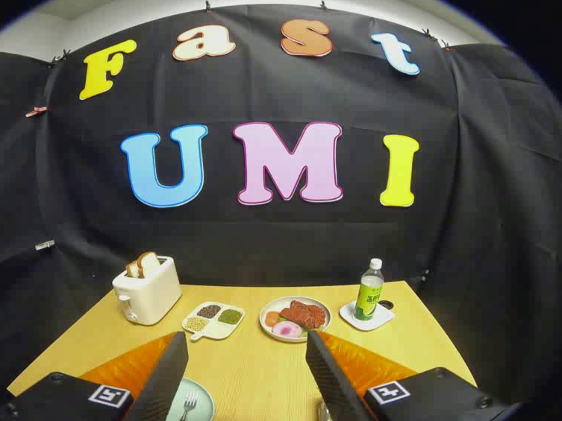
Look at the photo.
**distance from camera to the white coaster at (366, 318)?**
587 millimetres

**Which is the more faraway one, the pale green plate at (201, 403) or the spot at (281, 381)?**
the spot at (281, 381)

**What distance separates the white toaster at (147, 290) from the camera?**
586 millimetres

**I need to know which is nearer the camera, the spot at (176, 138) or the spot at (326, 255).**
the spot at (176, 138)

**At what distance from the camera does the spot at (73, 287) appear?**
849 millimetres

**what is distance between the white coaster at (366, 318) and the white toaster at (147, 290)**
632 millimetres

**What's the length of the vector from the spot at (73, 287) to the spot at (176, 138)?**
1003 millimetres

